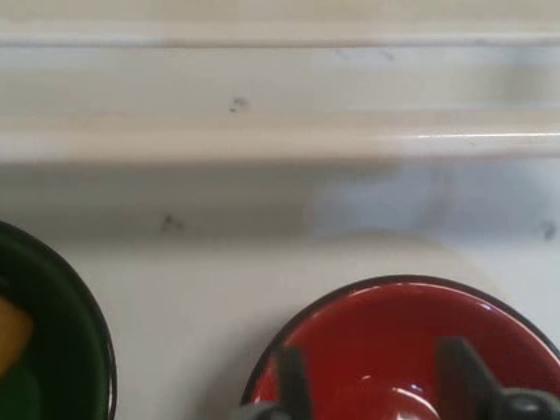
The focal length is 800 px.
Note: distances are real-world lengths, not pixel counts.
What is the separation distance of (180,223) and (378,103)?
5.25 inches

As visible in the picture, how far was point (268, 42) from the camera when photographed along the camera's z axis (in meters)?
0.284

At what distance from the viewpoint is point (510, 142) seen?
12.57 inches

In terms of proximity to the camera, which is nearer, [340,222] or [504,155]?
[504,155]

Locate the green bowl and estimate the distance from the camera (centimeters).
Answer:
(68, 399), 34.7 centimeters

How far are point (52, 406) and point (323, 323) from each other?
0.129 meters

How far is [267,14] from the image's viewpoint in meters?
0.289

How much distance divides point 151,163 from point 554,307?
24.3 centimetres

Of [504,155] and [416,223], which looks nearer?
[504,155]

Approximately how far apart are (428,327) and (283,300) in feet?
0.248

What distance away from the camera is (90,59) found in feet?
1.459

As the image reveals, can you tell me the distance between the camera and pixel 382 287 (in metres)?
0.362

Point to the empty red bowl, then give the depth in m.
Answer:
[402, 356], 0.393 m

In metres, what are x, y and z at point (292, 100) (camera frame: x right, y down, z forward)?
(0.007, -0.061, 0.456)

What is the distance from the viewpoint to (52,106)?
43.4cm

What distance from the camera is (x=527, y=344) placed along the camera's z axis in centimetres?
36.9

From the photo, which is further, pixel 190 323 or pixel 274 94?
pixel 274 94

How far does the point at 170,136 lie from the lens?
0.301m

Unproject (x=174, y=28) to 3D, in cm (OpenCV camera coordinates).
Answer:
(-3.7, -6.3, 28.1)
